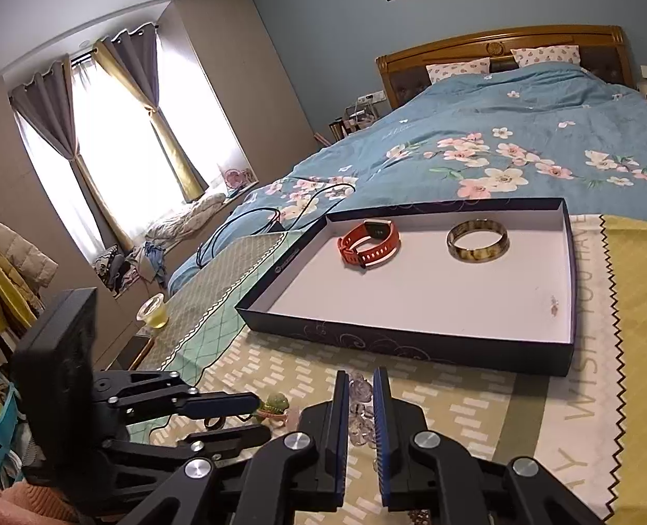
Input: How far apart, point to point, are the plastic cup @ x=154, y=312 and the dark blue tray @ x=409, y=348? (Unit: centimeters) Return JSON.
Output: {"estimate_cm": 38.5}
Input: Along the viewing direction, how far away is the dark blue tray @ x=409, y=348? (Unit: centimeters) Return JSON.
Output: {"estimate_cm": 20.4}
Input: Which one is closer up, the plastic cup @ x=154, y=312 or the spot at pixel x=466, y=395? Return JSON.
Output: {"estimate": "spot at pixel x=466, y=395"}
Input: How far is it from the spot at pixel x=172, y=161 over to the spot at pixel x=338, y=315? (Unit: centimeters) Return JSON.
Output: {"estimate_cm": 258.7}
Input: What's the length of the vector from the spot at pixel x=119, y=113 to the spot at pixel x=466, y=395? (Unit: centimeters) Return JSON.
Output: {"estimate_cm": 283.2}
Input: How far away does the spot at pixel x=393, y=417 sit from the point where this was shot? (Unit: centimeters) Return JSON.
Output: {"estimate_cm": 8.1}
